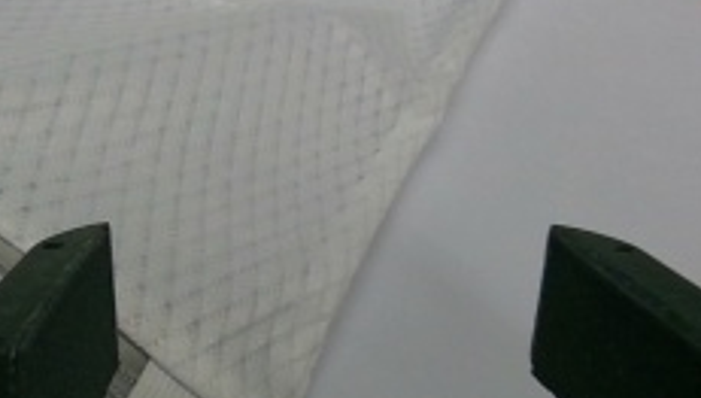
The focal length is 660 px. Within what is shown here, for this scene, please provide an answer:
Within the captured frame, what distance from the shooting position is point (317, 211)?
0.172 m

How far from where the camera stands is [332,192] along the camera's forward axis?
179 millimetres

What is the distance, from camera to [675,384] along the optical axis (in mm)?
77

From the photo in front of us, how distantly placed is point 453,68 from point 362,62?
0.114 feet

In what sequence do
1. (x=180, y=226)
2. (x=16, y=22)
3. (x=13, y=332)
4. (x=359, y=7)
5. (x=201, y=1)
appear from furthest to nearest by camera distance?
(x=359, y=7), (x=201, y=1), (x=16, y=22), (x=180, y=226), (x=13, y=332)

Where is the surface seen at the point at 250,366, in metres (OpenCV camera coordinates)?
(-0.021, 0.035, 0.136)

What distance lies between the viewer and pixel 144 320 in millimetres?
130

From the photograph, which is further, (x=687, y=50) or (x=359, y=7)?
(x=687, y=50)

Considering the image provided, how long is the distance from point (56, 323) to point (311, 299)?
8.6 centimetres

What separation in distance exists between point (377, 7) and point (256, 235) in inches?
4.53

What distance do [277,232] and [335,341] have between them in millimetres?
30

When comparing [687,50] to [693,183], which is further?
[687,50]

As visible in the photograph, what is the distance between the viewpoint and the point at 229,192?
0.161m

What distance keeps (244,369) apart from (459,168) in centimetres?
9.9

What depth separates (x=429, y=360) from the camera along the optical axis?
0.161 meters

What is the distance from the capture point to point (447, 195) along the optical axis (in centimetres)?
19.7

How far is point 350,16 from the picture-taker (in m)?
0.228

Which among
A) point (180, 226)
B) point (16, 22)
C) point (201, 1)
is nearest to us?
point (180, 226)

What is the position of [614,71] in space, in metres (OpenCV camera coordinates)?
(0.100, -0.049, 0.269)

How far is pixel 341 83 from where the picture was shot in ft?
0.673

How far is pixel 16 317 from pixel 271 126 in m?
0.120

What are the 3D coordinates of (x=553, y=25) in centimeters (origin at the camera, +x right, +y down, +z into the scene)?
(7.9, -6.8, 27.3)

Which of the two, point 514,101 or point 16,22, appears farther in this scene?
point 514,101
